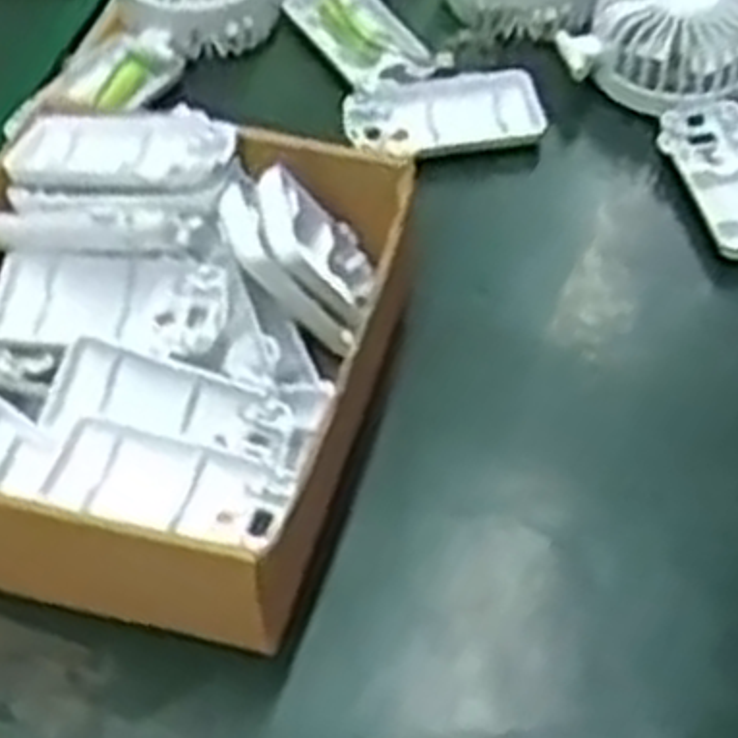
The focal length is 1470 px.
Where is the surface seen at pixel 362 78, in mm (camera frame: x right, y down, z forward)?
(-3, -147, 762)

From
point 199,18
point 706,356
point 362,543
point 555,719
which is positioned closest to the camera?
point 555,719

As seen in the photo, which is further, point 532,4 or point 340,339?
point 532,4

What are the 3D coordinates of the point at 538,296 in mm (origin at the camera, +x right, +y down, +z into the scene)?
(82, -34, 712)

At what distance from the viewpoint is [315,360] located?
0.630m

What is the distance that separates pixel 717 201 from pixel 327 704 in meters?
0.319

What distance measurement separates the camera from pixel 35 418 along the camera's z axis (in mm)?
604

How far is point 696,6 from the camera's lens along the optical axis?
74.1 centimetres

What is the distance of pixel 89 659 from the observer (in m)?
0.554

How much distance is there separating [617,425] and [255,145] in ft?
0.652

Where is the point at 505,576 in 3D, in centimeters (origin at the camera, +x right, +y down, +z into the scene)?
(5.5, 8.4, 58.6)

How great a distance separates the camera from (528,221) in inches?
28.56

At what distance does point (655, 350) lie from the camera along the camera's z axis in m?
0.663

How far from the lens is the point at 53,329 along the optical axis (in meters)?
0.598

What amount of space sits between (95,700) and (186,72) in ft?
1.153

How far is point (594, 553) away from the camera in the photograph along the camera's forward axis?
584 millimetres

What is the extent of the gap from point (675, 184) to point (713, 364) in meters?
0.113

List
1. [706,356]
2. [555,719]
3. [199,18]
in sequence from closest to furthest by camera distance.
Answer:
[555,719], [706,356], [199,18]

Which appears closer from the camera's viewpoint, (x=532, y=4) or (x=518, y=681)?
(x=518, y=681)

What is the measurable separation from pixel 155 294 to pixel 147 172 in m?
0.056

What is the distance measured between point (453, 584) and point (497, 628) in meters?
0.030

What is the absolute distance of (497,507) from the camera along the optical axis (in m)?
0.591
